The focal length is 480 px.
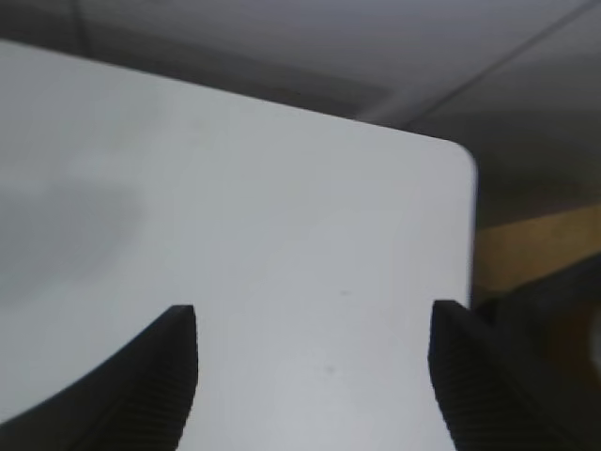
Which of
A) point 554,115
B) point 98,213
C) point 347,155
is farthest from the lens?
point 554,115

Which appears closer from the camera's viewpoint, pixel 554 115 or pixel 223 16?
pixel 223 16

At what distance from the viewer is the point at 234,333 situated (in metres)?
0.35

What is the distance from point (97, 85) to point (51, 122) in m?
0.04

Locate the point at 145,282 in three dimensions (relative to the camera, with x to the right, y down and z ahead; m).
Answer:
(-0.111, 0.047, 0.339)

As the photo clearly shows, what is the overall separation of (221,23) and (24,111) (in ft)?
0.55

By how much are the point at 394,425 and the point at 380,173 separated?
206 mm

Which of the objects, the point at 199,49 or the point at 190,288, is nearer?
the point at 190,288

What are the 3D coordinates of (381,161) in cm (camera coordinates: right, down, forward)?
(7.0, -4.8, 43.0)

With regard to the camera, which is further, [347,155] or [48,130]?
[347,155]

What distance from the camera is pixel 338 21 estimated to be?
396 millimetres

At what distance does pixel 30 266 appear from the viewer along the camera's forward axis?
0.32 m

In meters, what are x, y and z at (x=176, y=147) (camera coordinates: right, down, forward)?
(-0.098, -0.051, 0.370)

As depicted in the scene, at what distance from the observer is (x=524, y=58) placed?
0.46 metres

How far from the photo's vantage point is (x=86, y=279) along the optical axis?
1.074 feet

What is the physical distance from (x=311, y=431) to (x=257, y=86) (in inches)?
13.52

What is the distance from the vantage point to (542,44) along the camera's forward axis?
0.44 meters

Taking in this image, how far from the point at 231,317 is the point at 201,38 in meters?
0.25

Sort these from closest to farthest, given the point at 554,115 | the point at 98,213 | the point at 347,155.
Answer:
the point at 98,213, the point at 347,155, the point at 554,115

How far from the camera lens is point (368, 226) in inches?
16.13

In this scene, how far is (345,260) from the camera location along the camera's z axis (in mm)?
395

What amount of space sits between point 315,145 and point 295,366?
0.18m

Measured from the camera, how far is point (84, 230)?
33.4 cm
